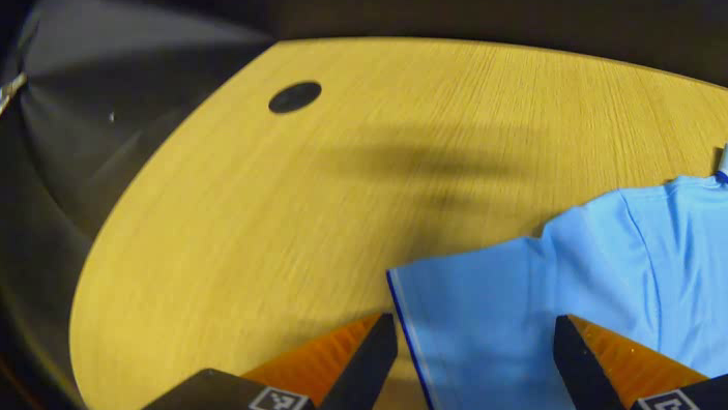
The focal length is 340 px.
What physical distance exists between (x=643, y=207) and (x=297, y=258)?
0.205 m

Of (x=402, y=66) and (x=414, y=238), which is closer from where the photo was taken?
(x=414, y=238)

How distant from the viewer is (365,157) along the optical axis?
0.743 feet

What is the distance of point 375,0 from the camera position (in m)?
0.271

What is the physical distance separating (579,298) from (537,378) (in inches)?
1.93

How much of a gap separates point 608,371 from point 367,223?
148 mm

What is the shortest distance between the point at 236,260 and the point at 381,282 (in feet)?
0.329

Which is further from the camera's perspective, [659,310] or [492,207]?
[492,207]

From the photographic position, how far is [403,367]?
142 millimetres

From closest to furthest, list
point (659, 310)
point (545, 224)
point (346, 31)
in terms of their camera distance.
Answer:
1. point (659, 310)
2. point (545, 224)
3. point (346, 31)

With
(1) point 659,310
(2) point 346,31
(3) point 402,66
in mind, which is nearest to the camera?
(1) point 659,310

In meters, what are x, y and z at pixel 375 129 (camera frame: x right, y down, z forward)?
(0.007, -0.062, 0.242)

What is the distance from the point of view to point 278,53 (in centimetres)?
37.4

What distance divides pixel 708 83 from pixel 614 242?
28.0 cm

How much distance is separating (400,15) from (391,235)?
25.0 centimetres

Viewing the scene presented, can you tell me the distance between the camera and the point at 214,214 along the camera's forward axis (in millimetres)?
233

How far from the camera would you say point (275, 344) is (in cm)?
16.6

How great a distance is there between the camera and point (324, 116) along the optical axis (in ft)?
0.875

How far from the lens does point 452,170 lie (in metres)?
0.201

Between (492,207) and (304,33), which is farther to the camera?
(304,33)

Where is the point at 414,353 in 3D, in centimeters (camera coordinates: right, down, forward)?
(1.8, 7.8, 14.2)

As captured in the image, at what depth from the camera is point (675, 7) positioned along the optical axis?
0.133 m

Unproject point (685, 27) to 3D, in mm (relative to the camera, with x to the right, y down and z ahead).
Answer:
(255, -180, 145)
